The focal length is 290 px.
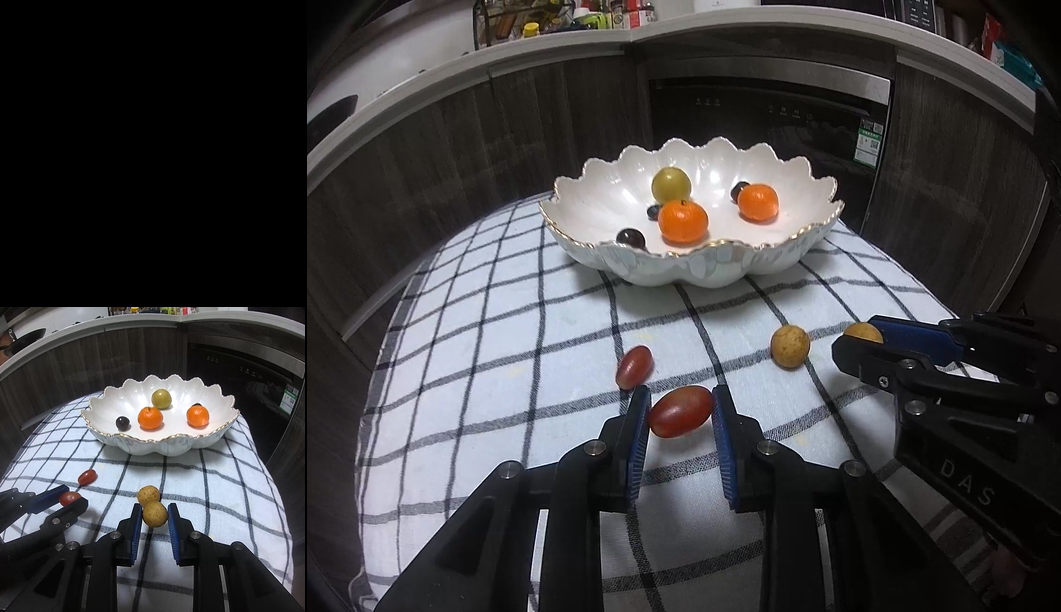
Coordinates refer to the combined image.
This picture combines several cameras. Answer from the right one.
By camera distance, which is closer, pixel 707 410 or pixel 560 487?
pixel 560 487

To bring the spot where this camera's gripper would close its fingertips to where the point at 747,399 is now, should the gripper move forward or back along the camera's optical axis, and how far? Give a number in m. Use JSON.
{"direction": "forward", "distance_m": 0.035}

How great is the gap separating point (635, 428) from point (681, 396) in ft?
0.094

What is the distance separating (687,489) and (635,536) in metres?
0.037

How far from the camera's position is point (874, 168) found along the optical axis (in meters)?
0.375

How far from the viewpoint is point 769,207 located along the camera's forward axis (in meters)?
0.278

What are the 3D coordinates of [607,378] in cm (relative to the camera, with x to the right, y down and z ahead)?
(-4.7, 3.8, 18.3)

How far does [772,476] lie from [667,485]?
85 mm

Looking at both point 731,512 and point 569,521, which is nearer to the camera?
point 569,521

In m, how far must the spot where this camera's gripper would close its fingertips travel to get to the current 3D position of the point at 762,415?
0.059

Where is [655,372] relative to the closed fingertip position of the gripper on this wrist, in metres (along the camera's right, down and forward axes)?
(-0.015, -0.001, 0.054)

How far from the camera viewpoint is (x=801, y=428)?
0.489 ft

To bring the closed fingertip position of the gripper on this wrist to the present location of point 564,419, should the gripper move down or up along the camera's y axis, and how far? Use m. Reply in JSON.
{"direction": "down", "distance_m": 0.026}

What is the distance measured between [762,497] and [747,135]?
2.163 ft

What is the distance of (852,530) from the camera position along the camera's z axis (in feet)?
0.145

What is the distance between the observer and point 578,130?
0.584m

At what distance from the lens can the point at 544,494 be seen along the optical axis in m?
0.061

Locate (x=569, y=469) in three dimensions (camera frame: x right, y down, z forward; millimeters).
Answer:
(-29, 39, 65)

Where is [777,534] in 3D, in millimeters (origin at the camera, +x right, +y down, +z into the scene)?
(20, 44, 45)

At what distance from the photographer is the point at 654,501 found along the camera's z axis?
0.416 feet

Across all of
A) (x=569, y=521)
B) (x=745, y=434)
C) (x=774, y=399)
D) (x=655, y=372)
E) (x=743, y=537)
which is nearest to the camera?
(x=569, y=521)

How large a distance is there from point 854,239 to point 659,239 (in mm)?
219

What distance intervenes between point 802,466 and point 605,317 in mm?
185

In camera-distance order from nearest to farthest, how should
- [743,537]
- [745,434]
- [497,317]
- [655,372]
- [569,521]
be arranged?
[569,521], [745,434], [743,537], [655,372], [497,317]

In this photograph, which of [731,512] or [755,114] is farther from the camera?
[755,114]

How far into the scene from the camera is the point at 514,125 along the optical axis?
460 millimetres

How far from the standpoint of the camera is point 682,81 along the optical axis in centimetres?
52.7
